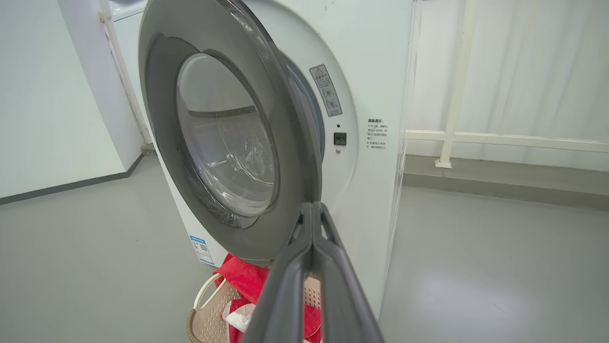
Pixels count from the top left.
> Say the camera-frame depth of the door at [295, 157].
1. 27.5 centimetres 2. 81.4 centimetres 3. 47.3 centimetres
1. 27.5 centimetres
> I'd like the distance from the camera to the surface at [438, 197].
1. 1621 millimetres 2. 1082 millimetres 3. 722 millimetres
2. 1082 millimetres
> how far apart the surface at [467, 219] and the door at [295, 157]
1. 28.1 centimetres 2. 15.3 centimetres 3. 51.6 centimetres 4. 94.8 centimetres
4. 94.8 centimetres
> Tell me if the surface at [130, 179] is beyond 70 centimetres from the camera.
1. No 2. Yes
2. Yes
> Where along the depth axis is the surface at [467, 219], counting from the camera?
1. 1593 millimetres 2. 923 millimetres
2. 923 millimetres
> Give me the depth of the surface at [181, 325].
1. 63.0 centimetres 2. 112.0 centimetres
1. 63.0 centimetres
